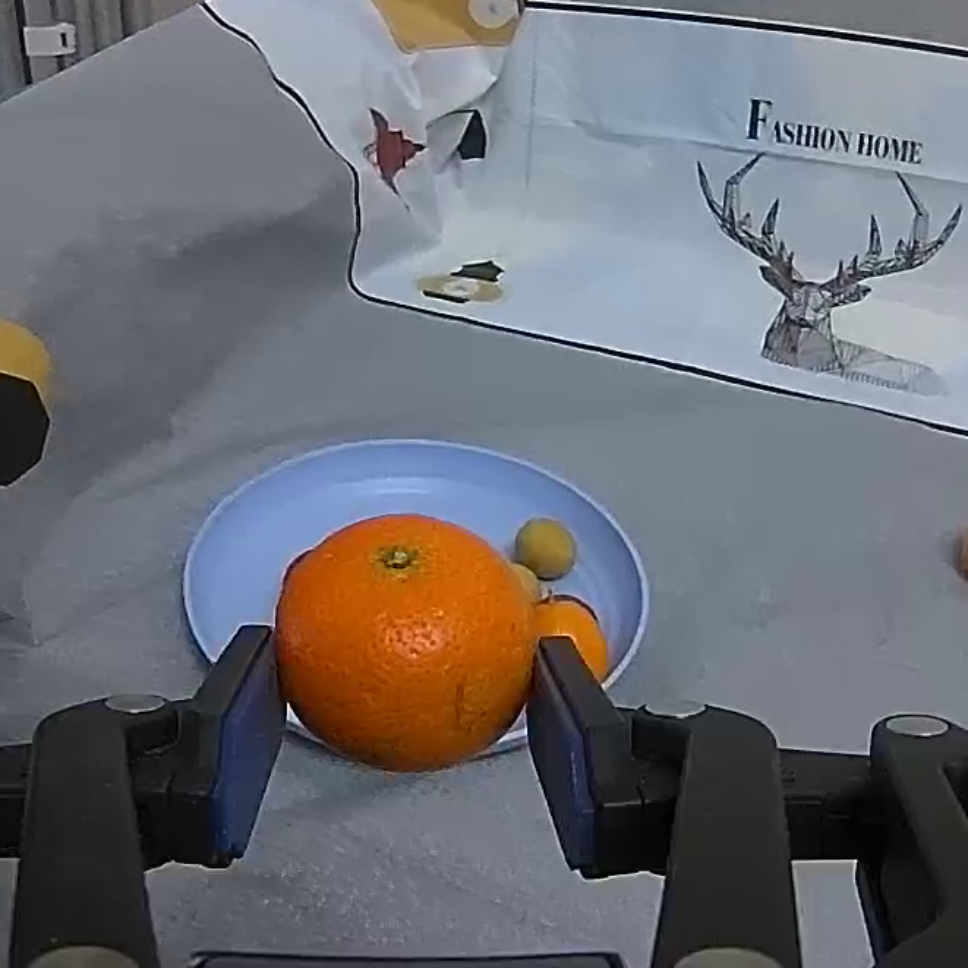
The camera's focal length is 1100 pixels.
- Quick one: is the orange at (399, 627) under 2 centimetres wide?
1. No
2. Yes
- 1
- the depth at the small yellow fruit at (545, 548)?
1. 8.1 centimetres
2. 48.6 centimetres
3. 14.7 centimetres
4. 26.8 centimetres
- 2
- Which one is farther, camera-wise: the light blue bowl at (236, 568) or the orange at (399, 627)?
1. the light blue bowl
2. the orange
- 1
